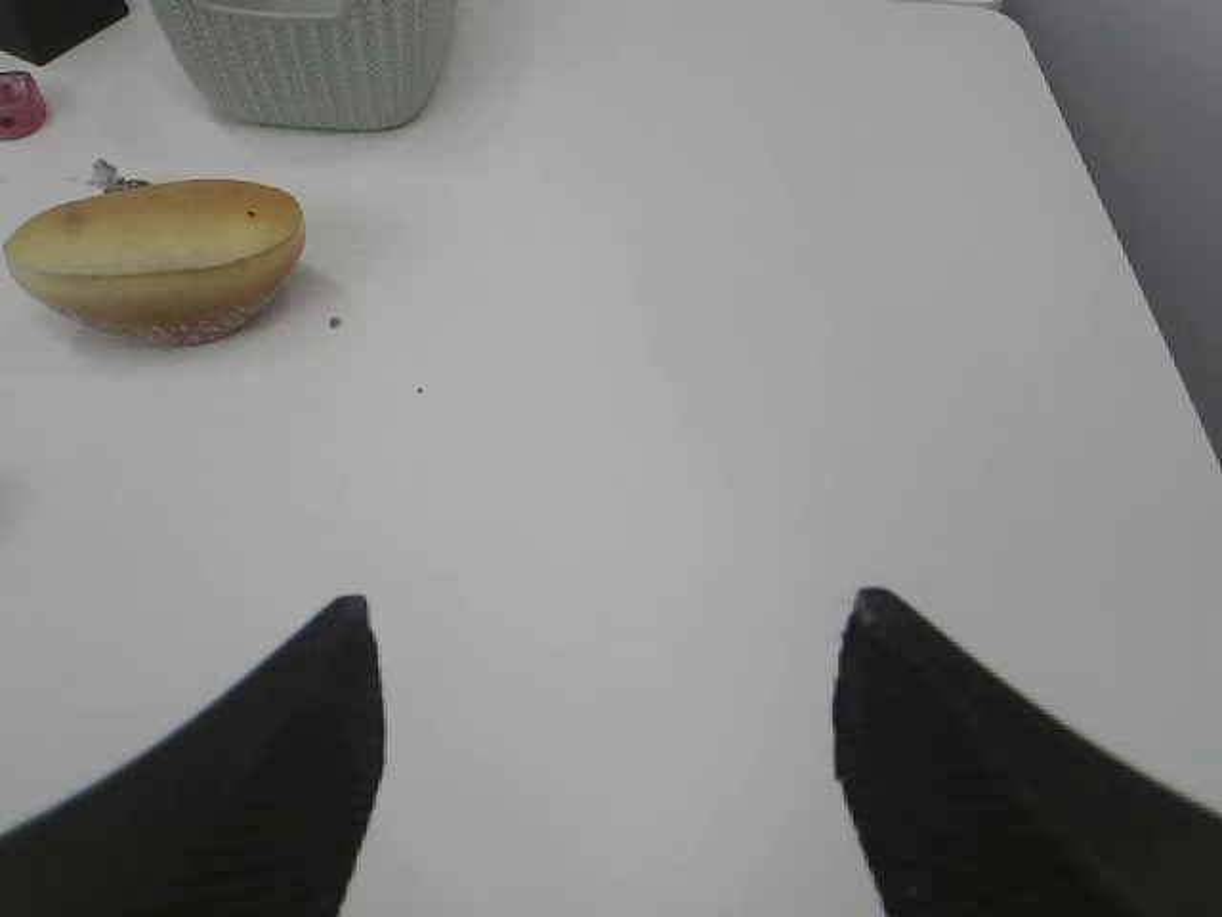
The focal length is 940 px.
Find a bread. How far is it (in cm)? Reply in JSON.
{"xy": [159, 258], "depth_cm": 38.5}
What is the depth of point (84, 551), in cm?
36.2
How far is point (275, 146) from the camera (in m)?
0.516
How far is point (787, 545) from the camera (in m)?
0.383
